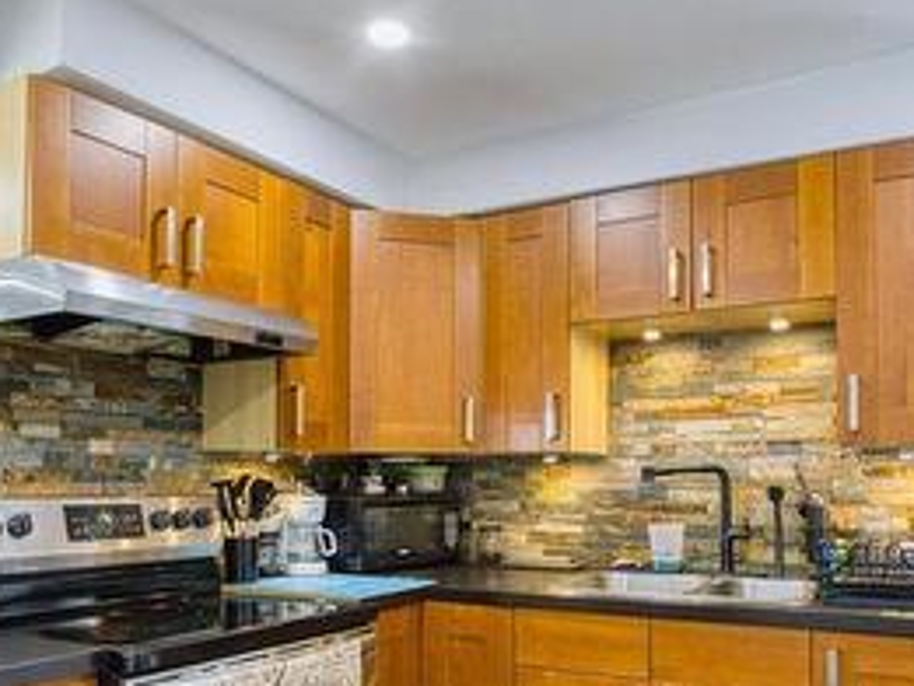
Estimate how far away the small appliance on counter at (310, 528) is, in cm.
293.8
